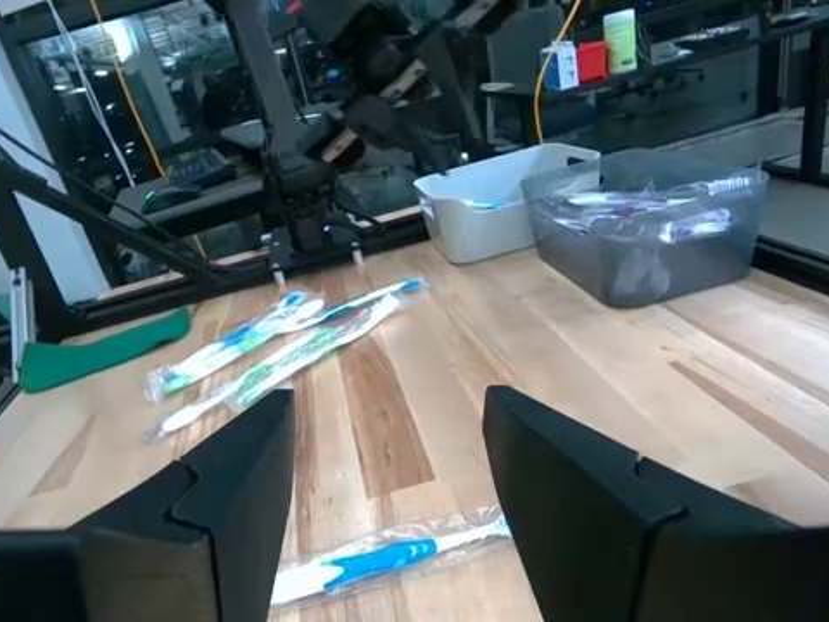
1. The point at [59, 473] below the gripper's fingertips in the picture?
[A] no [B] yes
B
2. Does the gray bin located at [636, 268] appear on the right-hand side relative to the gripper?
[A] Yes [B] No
A
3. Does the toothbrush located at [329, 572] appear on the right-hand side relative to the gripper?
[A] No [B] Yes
A
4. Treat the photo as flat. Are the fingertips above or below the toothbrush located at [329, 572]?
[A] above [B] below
A
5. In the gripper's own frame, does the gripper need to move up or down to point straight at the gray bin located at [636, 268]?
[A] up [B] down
B
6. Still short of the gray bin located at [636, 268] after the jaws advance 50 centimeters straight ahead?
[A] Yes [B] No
B
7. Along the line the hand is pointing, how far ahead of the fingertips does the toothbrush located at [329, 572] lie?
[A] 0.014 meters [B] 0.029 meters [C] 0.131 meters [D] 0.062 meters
C
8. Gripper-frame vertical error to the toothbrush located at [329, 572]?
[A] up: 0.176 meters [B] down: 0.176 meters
B
